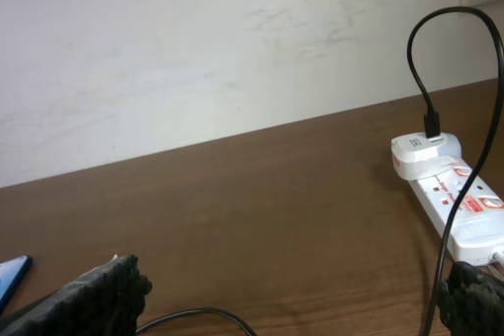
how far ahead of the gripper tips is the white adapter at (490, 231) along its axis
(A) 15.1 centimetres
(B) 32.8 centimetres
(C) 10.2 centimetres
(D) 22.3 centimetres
(A)
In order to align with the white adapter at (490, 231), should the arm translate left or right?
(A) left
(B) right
(B)
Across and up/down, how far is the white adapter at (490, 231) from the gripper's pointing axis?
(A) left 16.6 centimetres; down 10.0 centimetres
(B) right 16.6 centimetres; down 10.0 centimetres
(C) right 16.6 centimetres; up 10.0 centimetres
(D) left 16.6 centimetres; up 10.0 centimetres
(B)
